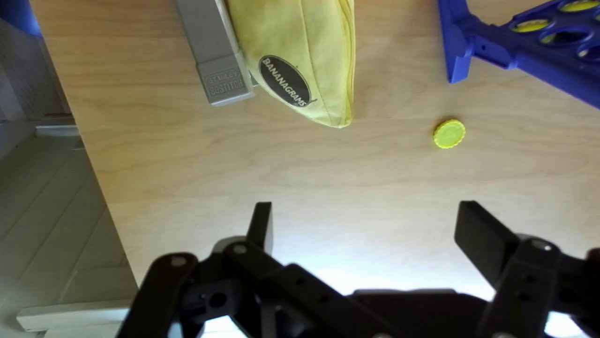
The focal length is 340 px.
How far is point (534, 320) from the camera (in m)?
0.075
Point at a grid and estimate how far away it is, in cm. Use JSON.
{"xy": [530, 53], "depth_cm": 21.5}
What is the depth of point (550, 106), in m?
0.360
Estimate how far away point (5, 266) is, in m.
0.613
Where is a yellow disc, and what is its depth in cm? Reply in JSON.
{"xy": [449, 134], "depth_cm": 35.6}
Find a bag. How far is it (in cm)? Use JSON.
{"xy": [300, 47], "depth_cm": 24.5}
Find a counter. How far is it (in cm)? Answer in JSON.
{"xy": [351, 174], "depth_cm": 37.4}
